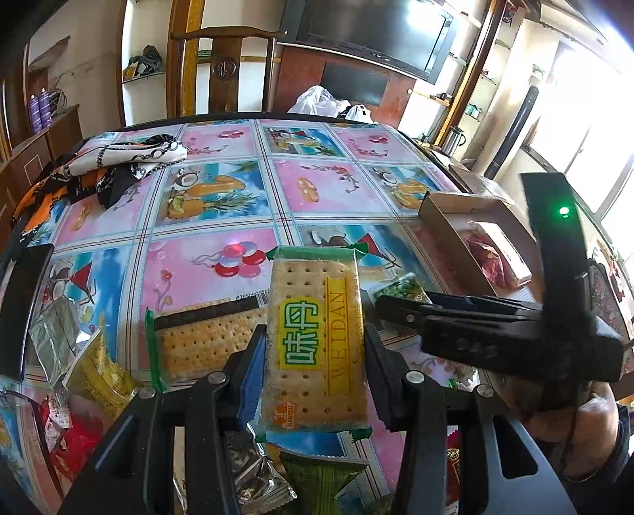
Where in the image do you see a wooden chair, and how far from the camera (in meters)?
(224, 67), 0.660 meters

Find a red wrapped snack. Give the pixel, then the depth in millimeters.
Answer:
[491, 261], 238 millimeters

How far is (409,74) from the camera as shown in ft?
4.059

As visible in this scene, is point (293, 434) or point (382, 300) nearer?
point (293, 434)

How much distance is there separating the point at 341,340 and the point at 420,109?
7.473 ft

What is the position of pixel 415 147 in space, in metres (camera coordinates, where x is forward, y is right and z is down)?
(0.472, 0.226, -0.269)

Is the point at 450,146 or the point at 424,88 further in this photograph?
the point at 450,146

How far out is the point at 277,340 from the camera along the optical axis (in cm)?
10.7

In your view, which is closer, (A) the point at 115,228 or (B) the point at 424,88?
(A) the point at 115,228

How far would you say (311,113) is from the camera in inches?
43.50

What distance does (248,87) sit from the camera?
112.7cm

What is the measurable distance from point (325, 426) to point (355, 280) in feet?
0.241

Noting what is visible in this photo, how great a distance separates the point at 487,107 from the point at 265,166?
8.966ft

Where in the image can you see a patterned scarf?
(106, 170)

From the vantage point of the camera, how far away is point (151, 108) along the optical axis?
89.0 cm

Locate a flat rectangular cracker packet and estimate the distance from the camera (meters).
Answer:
(317, 340), 0.107 meters

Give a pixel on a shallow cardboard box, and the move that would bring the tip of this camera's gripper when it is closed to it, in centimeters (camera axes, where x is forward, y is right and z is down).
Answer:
[448, 206], offset (18.9, 19.9, -12.6)

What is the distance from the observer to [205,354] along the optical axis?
135 millimetres

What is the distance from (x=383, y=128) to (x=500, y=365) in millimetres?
562

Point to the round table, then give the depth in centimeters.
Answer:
(222, 222), 23.0 centimeters

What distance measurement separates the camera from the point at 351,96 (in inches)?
54.39

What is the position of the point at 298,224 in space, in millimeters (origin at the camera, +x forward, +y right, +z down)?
(249, -18, -44)

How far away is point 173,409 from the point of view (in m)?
0.060
